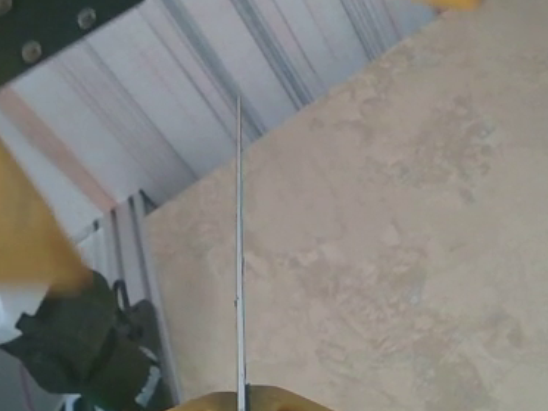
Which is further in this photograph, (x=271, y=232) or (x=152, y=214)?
(x=152, y=214)

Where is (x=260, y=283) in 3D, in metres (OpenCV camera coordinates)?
(-0.014, 0.074, 0.550)

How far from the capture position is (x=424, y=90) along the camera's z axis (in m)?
0.625

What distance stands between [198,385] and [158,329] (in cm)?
9.4

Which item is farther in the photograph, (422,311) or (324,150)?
(324,150)

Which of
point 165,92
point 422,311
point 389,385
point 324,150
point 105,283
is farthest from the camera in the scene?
point 165,92

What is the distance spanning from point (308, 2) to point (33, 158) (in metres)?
0.396

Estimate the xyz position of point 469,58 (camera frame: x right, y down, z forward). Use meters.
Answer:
(0.205, -0.155, 0.623)

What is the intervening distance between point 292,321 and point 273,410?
1.382 ft

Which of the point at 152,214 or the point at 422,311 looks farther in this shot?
the point at 152,214

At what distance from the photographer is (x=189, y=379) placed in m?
0.514

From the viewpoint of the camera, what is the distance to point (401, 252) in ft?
1.611

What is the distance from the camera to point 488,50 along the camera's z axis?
2.017 ft

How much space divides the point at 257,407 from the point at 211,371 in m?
0.442

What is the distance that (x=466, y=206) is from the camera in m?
0.489

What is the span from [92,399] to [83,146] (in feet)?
1.162

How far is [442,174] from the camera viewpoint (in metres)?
0.527

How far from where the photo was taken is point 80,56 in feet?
2.194

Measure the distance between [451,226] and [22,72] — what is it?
405 millimetres

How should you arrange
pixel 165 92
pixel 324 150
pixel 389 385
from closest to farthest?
pixel 389 385 → pixel 324 150 → pixel 165 92

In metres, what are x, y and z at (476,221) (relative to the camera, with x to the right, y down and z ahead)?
(0.162, 0.013, 0.475)

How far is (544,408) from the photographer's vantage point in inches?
14.00

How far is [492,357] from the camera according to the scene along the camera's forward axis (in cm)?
39.2
